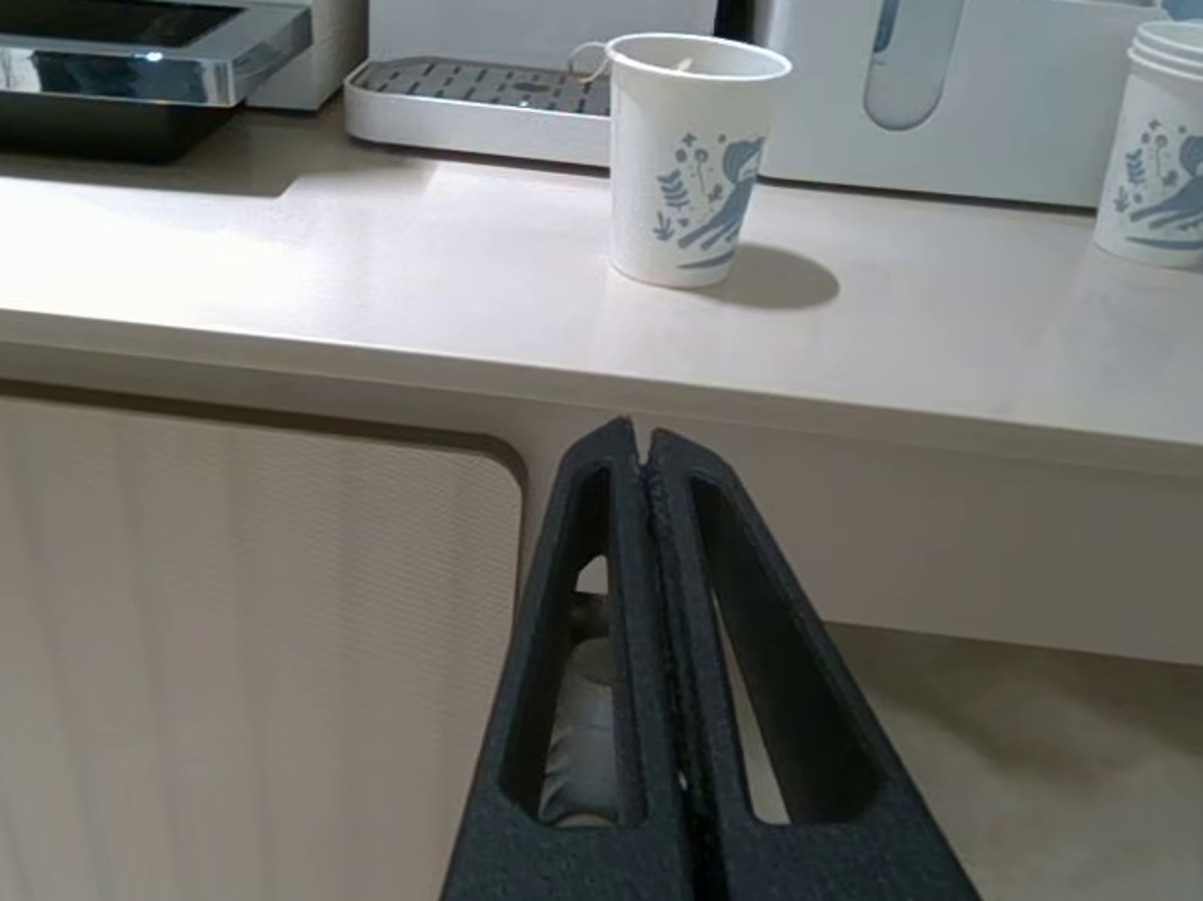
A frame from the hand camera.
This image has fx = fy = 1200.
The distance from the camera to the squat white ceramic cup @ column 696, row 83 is 17.9 inches.
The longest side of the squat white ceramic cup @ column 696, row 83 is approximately 4.3 inches.
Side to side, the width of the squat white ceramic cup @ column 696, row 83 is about 2.4 inches.
